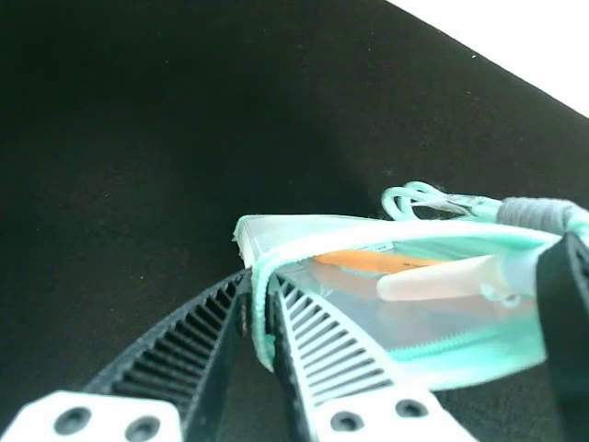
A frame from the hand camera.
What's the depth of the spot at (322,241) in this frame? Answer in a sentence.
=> I'd estimate 12.6 cm.
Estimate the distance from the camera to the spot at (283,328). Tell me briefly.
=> Around 10.7 cm.
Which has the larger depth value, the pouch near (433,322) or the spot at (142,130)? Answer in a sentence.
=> It's the spot at (142,130).
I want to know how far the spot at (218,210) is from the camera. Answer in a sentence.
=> The spot at (218,210) sits about 26.5 cm away.
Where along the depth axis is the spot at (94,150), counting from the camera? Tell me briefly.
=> 26.1 cm.
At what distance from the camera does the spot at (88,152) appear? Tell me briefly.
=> 26.0 cm, roughly.
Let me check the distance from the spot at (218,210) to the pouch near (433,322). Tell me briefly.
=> About 16.1 cm apart.
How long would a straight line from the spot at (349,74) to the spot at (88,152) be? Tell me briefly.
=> About 17.4 cm, straight-line.
